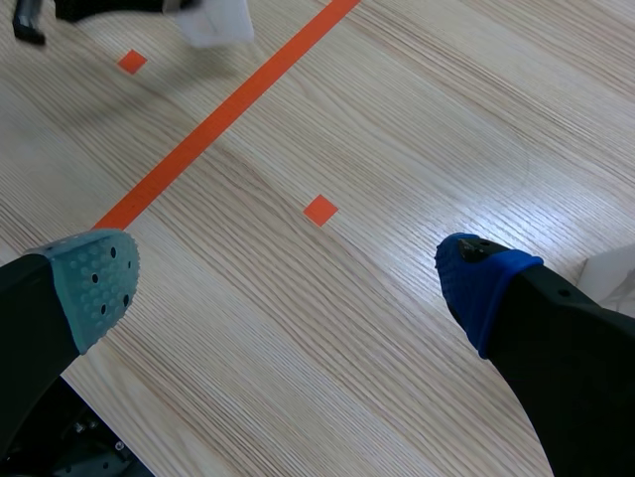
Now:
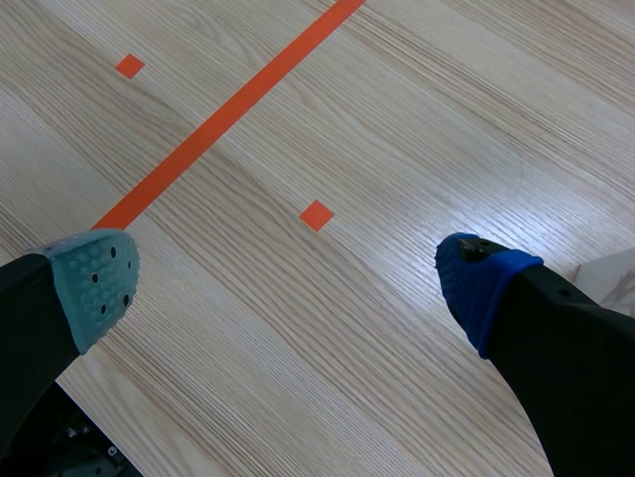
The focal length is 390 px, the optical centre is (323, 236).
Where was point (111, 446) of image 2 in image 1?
[118, 441]
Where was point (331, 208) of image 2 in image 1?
[335, 202]
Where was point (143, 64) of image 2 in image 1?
[145, 59]
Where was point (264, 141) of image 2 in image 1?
[267, 136]
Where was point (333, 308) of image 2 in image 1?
[338, 303]
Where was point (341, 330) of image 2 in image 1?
[346, 325]
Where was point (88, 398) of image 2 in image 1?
[95, 394]
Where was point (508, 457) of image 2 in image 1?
[514, 452]
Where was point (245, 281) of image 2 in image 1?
[249, 277]
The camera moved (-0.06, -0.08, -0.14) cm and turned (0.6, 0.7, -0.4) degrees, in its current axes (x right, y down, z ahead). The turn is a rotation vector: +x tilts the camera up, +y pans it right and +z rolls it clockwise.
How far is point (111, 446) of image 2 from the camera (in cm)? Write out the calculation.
In image 1: (118, 441)
Lens distortion: small
Without the rotation = (118, 441) rotated by (-0.6, -0.7, 0.4) degrees = (109, 446)
Parallax in x = 109 - 111 = -2 px, too small to triangulate
Estimated depth ~ 25.7 cm
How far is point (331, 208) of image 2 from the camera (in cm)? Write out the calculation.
In image 1: (335, 202)
Lens distortion: small
Without the rotation = (335, 202) rotated by (-0.6, -0.7, 0.4) degrees = (330, 206)
Parallax in y = 206 - 208 = -2 px, too small to triangulate
Estimated depth ~ 30.7 cm
